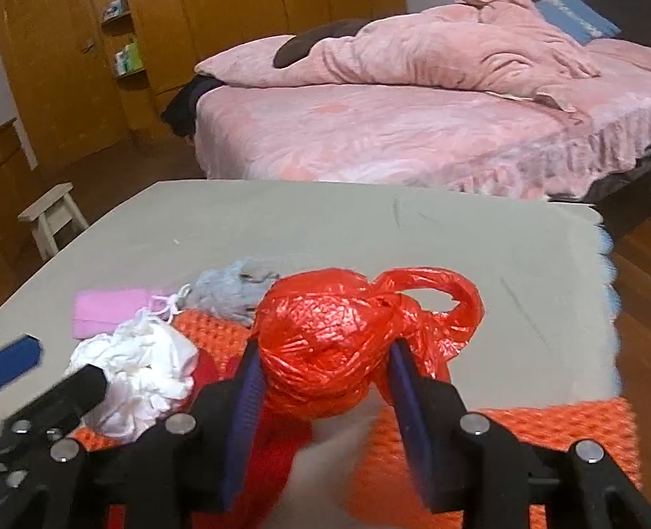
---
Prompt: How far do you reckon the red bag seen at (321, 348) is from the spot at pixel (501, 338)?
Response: 154 mm

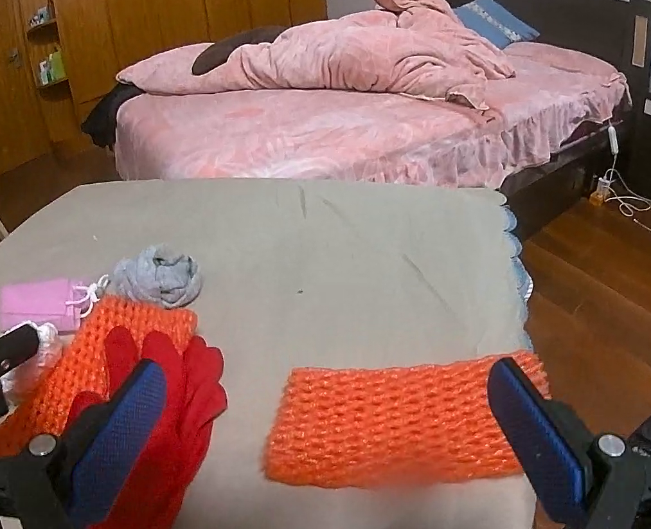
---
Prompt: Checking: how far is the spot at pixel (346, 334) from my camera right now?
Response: 237 mm

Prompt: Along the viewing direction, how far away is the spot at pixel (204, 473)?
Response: 168 mm

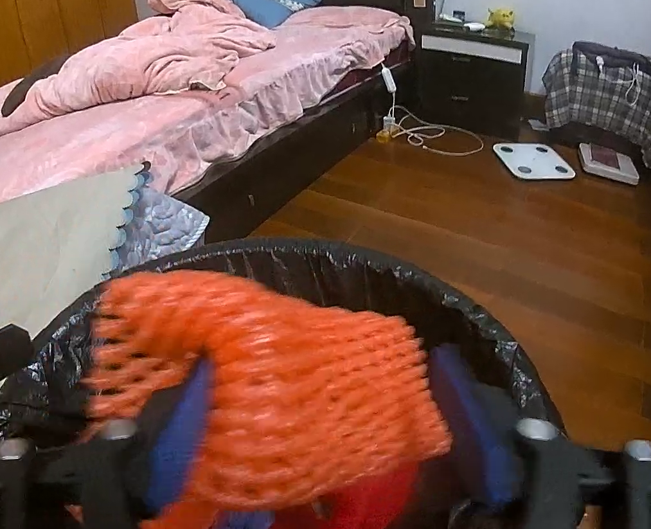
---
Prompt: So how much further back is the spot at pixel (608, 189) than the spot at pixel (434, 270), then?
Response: 219 mm

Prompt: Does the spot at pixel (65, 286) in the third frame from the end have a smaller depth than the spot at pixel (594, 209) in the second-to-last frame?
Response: Yes

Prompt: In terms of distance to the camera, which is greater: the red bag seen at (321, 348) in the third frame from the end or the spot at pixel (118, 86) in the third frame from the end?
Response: The spot at pixel (118, 86) in the third frame from the end

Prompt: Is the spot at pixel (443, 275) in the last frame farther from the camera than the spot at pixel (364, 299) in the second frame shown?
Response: Yes

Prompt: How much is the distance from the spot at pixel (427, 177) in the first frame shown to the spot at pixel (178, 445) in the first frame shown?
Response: 587 mm

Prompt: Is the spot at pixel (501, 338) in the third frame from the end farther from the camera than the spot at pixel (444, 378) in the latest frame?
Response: Yes

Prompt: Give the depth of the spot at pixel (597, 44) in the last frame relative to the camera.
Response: 1256 mm

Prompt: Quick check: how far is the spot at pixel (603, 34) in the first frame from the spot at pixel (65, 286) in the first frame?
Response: 2227 mm

